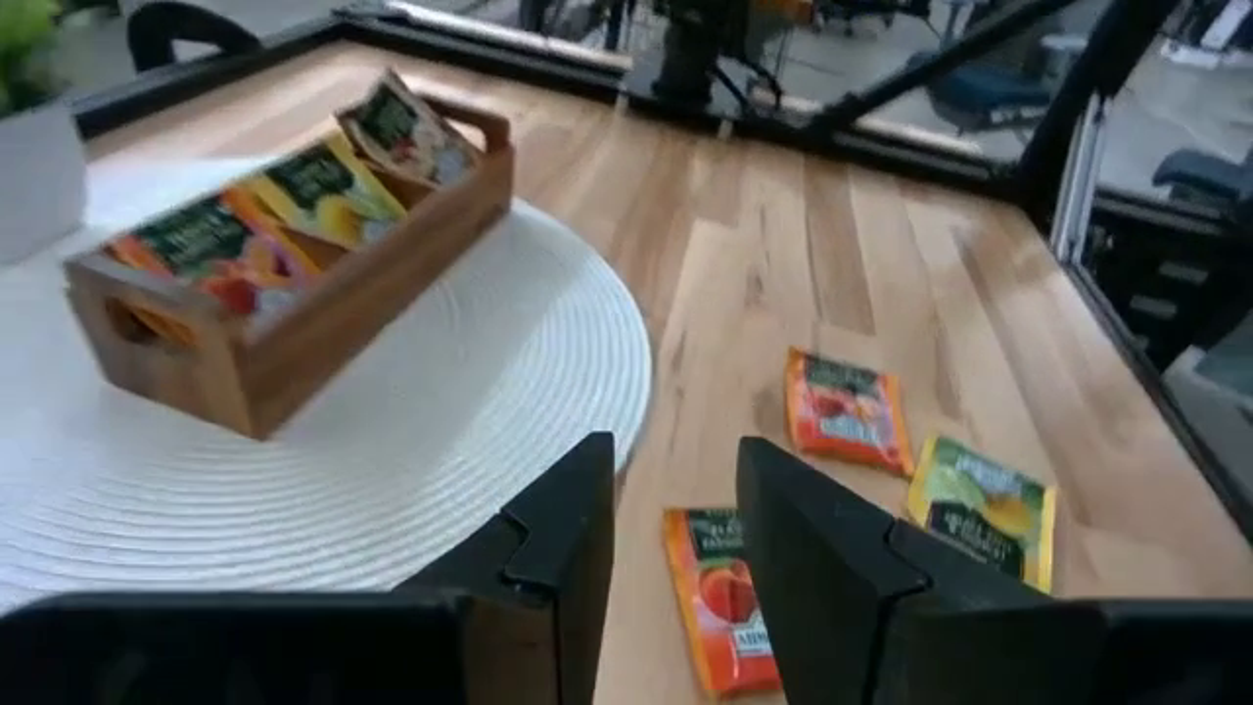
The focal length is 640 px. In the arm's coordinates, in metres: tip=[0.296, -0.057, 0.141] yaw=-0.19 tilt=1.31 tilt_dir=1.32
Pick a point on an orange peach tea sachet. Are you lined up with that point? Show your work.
Orange peach tea sachet: at (846, 420)
Spot straight below the gripper: below the image
Gap right in the image ≈ 0.130 m
Gap up in the image ≈ 0.175 m
Image right, in the arm's axes = (cos(yaw), sin(yaw)) = (cos(-0.19), sin(-0.19)) = (0.982, -0.189)
Image up, in the arm's axes = (-sin(yaw), cos(yaw)) = (0.189, 0.982)
Move = gap right * image right + gap up * image up = 0.130 * (0.982, -0.189) + 0.175 * (0.189, 0.982) = (0.161, 0.147) m
Target = tip + move = (0.296, -0.057) + (0.161, 0.147) = (0.457, 0.090) m
Distance to move = sqrt(0.161^2 + 0.147^2) = 0.218 m
Lined up (within 0.02 m)? 0.218 >= 0.02, so no
